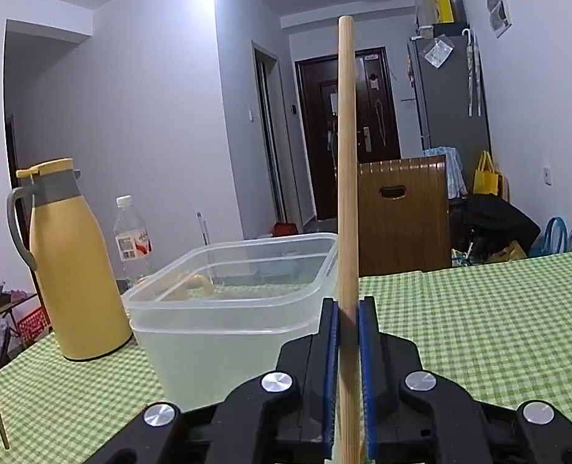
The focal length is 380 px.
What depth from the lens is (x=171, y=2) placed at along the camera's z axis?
104.81 inches

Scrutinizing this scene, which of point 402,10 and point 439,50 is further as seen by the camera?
point 402,10

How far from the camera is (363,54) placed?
440.0 centimetres

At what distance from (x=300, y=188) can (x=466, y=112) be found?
2.33m

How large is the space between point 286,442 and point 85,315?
57.2 centimetres

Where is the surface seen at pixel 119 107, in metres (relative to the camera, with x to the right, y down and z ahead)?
(-1.518, -1.061, 3.017)

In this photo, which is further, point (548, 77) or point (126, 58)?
point (126, 58)

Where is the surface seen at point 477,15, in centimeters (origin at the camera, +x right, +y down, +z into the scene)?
(140.2, -165.7, 227.5)

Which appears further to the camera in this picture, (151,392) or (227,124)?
(227,124)

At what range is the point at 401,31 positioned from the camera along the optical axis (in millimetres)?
4181

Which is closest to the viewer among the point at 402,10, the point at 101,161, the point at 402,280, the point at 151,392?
the point at 151,392

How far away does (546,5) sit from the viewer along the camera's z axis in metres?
1.13

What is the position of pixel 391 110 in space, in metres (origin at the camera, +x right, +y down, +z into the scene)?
(1.305, -1.533, 4.473)

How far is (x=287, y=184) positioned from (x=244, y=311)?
4007mm

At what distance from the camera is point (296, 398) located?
3.07 inches

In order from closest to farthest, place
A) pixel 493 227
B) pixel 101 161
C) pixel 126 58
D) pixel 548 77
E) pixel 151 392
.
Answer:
pixel 151 392, pixel 548 77, pixel 493 227, pixel 126 58, pixel 101 161

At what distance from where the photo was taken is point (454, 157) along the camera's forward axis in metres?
2.47

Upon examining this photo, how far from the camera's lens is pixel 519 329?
1.319 ft

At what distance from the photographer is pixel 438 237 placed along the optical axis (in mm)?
1220

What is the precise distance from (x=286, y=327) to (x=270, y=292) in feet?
0.48

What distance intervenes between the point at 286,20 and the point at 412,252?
4.12 metres

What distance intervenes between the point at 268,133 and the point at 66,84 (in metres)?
2.24

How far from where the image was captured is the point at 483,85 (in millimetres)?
2576
